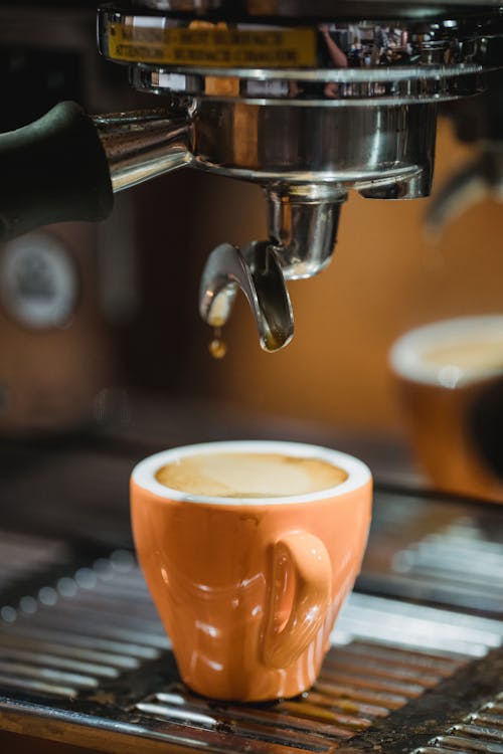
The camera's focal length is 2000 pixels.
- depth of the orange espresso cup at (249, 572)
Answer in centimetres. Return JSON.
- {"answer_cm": 54.3}
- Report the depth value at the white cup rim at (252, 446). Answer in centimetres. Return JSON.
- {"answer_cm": 60.1}
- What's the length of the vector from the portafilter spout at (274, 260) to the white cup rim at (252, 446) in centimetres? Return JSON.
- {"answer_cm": 8.5}
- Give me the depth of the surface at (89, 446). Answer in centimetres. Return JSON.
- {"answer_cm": 73.7}
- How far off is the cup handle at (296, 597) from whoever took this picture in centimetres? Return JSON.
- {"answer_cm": 53.7}
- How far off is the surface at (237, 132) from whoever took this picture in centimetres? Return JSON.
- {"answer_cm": 51.5}
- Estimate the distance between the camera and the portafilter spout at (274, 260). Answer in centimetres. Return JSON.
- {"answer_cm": 53.4}
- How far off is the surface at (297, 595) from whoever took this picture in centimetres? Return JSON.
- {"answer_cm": 53.6}
